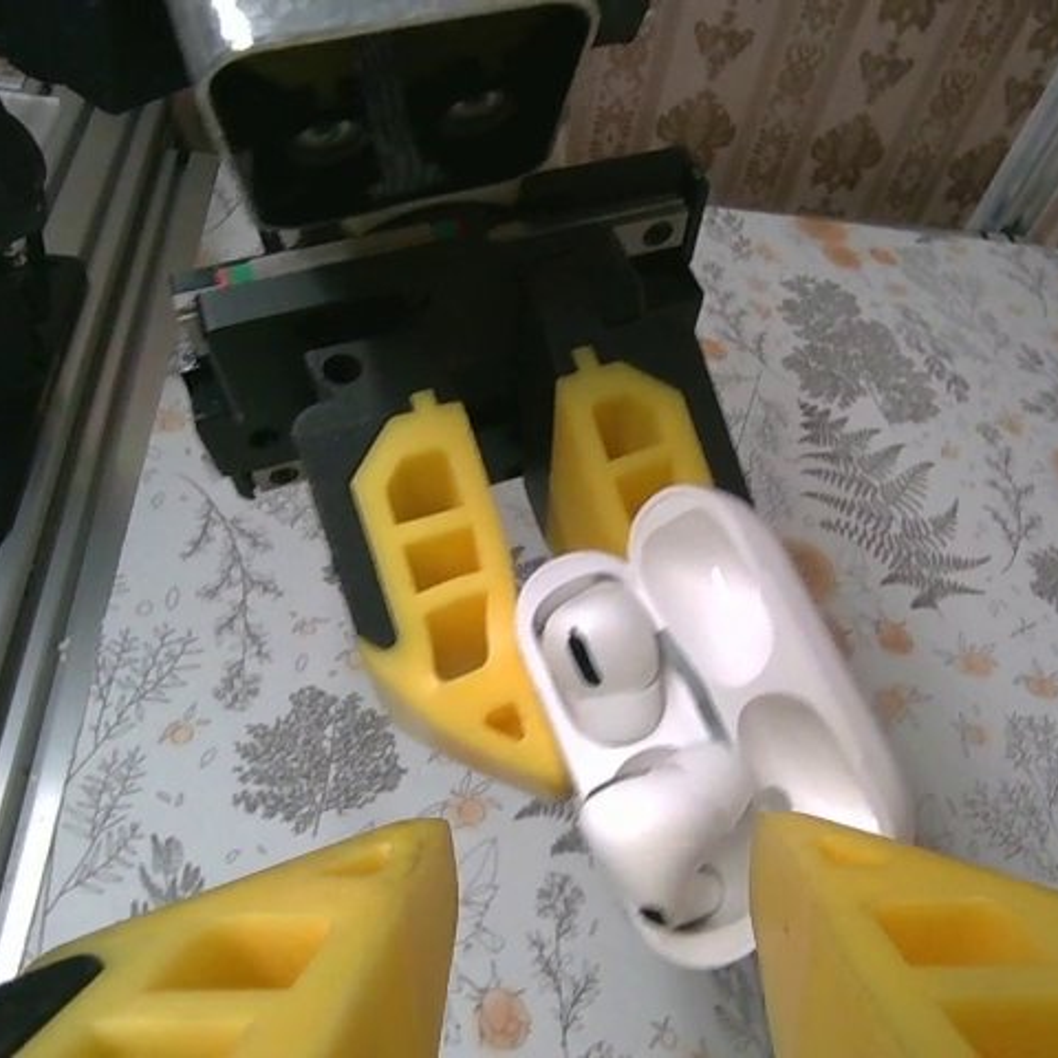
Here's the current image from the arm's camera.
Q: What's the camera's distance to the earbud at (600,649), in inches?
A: 4.5 inches
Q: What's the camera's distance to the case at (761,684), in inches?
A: 4.4 inches
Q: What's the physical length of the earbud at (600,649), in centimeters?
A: 2.1 centimeters
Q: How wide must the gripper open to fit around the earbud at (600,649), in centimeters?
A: 1.5 centimeters
